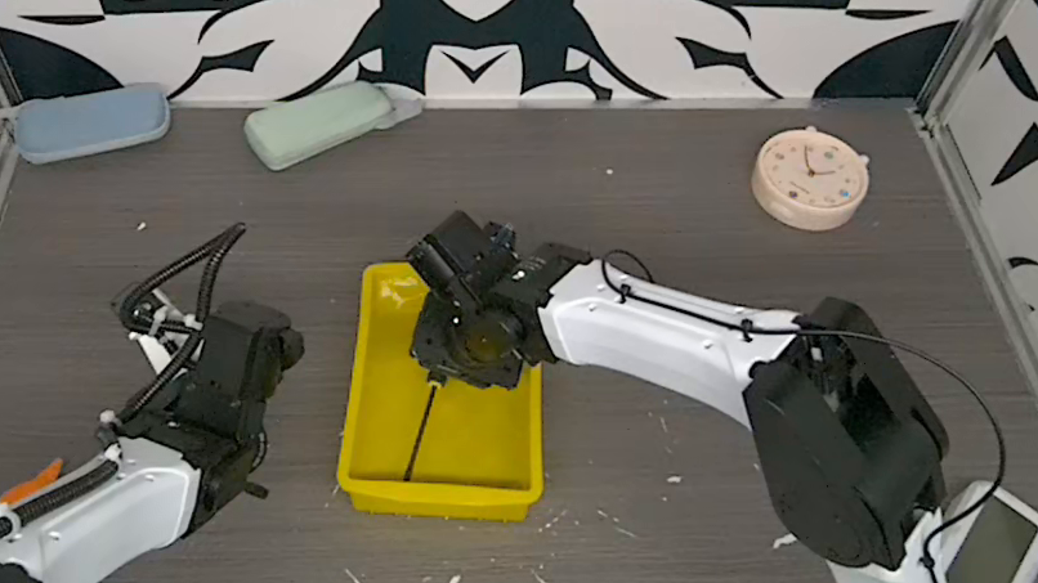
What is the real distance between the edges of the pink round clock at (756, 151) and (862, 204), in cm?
13.0
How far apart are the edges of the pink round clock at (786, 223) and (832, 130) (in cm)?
14.0
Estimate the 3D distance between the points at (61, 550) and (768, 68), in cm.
102.7
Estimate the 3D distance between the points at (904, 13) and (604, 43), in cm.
35.9
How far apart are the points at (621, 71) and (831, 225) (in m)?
0.319
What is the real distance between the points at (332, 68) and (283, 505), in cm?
56.4
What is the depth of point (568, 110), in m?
1.262
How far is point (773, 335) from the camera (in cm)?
57.2
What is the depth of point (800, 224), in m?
1.118
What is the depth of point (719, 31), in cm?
119.8
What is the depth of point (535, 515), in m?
0.904
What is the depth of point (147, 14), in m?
1.184
